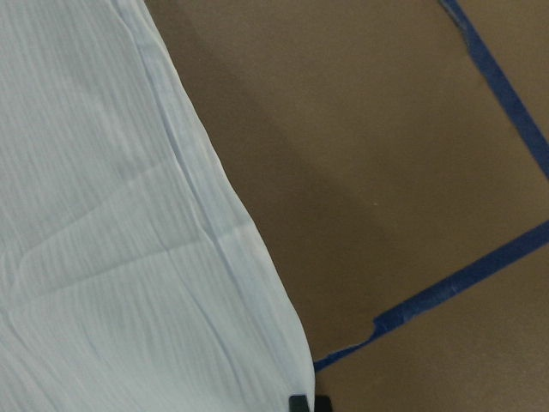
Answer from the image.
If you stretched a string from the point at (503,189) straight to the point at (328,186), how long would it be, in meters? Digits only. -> 0.085
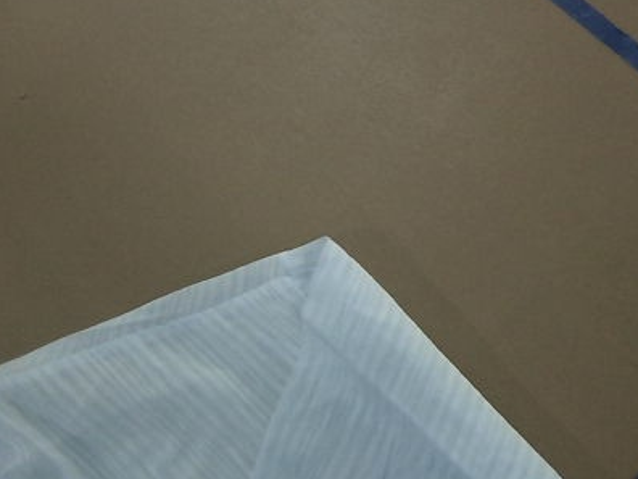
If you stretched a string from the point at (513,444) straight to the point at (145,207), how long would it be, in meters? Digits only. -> 0.193
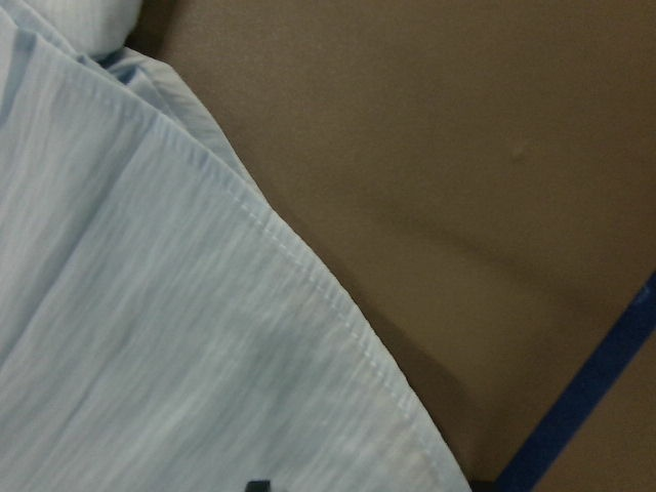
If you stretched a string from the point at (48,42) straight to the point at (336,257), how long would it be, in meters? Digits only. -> 0.125
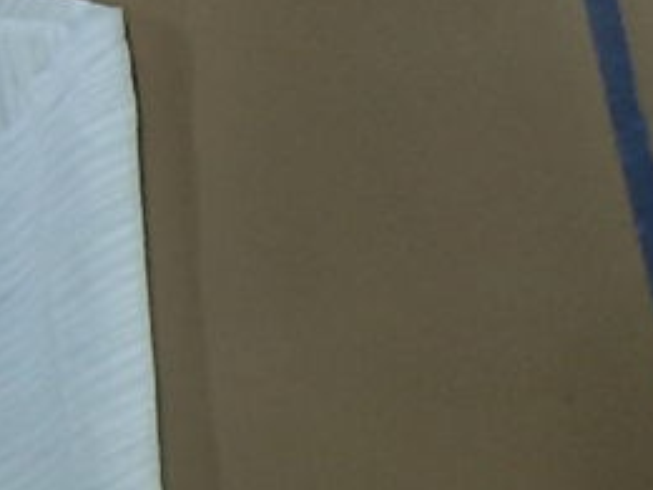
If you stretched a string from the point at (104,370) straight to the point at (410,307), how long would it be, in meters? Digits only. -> 0.095
